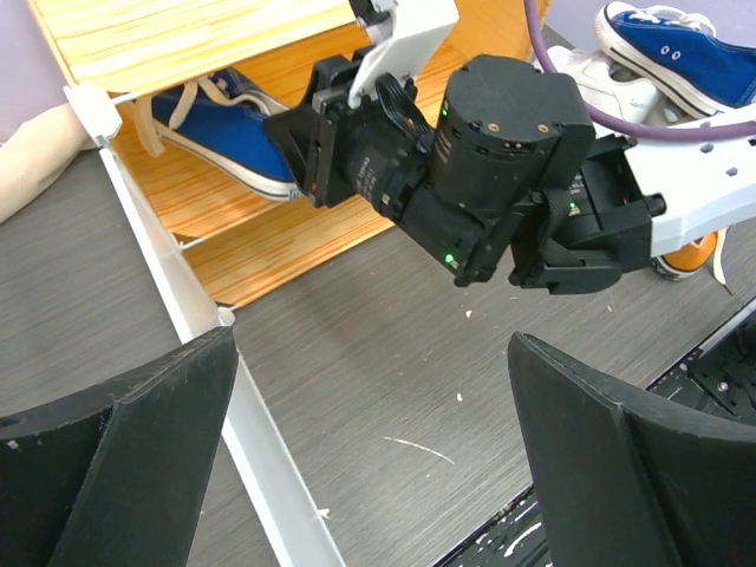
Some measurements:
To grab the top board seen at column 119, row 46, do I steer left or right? Aligning the TCP with the top board seen at column 119, row 46 requires a shift to the left.
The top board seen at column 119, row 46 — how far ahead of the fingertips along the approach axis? Along the tool axis, the top board seen at column 119, row 46 sits beyond the tool tip by 9.0 inches.
